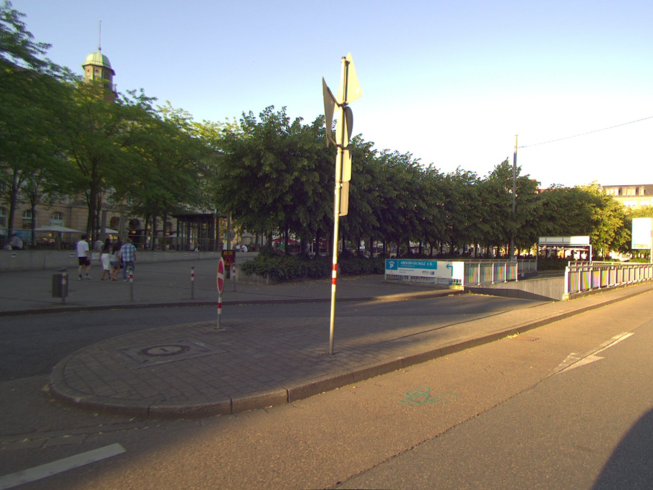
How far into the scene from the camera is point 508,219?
30.8 meters

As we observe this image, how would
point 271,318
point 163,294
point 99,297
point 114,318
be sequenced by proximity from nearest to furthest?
point 271,318 → point 114,318 → point 99,297 → point 163,294

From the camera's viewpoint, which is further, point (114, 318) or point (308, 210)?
point (308, 210)

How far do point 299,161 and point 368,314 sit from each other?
8668 millimetres

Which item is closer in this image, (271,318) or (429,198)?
(271,318)

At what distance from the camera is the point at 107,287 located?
14228 mm

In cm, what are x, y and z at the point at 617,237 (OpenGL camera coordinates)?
(2915, 75, -3853)

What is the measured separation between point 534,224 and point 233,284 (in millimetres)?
27604

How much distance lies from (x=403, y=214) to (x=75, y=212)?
2230 inches

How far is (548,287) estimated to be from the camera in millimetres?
22777

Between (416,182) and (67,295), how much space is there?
1956 cm

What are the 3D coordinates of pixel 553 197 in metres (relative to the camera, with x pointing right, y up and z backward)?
(19.69, 3.99, -33.76)

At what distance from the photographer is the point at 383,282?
17.1 metres

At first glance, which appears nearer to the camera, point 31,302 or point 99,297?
point 31,302

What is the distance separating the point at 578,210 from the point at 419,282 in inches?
1069

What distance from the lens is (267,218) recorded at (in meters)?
16.6

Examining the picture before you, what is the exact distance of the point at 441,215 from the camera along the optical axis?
1081 inches

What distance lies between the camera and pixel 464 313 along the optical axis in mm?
9410

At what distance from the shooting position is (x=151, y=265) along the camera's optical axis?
78.8 ft

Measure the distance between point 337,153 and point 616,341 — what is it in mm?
6105

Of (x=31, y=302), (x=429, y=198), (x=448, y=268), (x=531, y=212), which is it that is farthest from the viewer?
(x=531, y=212)

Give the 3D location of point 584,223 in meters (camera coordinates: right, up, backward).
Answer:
(23.77, 1.93, -35.62)

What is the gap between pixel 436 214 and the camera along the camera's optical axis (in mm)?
26686
